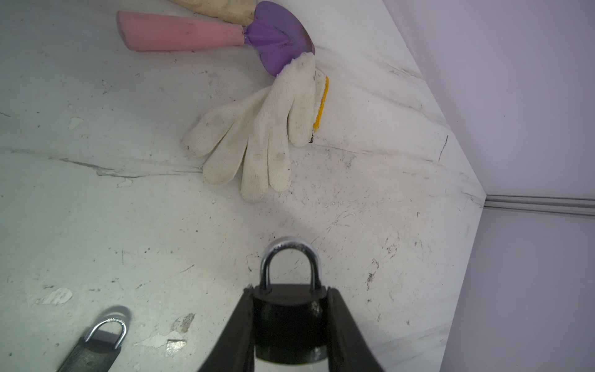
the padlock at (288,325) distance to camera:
0.083 m.
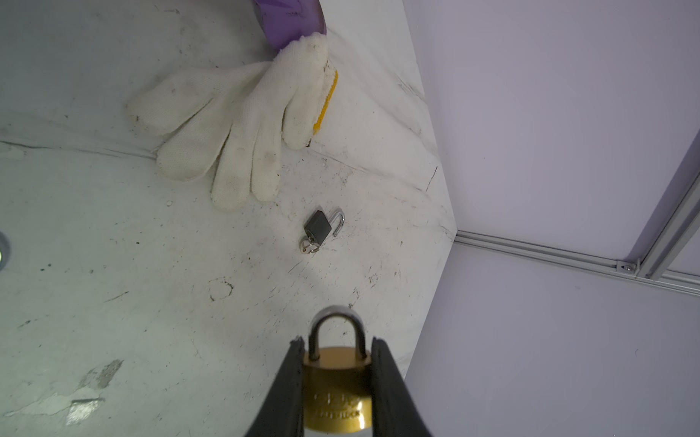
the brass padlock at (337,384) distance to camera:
0.073 m.
